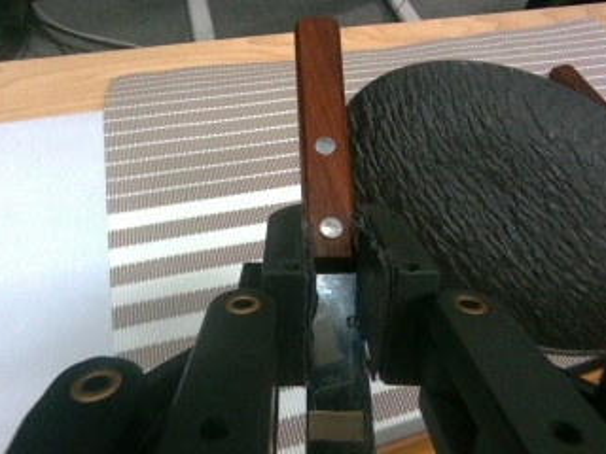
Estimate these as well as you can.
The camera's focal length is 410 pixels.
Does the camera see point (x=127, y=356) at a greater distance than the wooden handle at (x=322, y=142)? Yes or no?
yes
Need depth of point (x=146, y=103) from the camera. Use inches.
11.0in
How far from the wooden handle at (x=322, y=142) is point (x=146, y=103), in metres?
0.217m
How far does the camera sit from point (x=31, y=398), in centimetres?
17.1cm
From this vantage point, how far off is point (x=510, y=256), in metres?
0.224m
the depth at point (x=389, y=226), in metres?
0.095m
